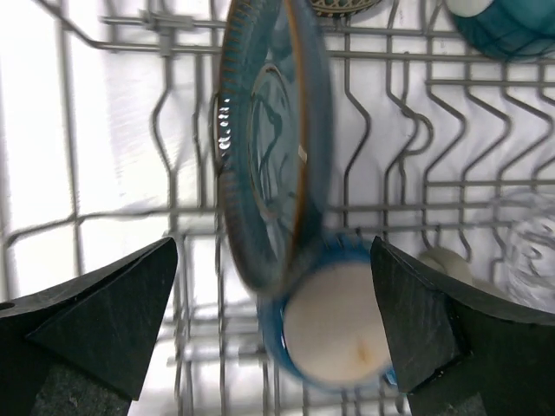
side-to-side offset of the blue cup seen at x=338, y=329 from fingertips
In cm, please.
For the blue cup seen at x=338, y=329: 3.2 cm to the right.
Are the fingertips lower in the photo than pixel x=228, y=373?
No.
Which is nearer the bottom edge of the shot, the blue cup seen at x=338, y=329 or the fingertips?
The blue cup seen at x=338, y=329 is nearer the bottom of the shot than the fingertips.
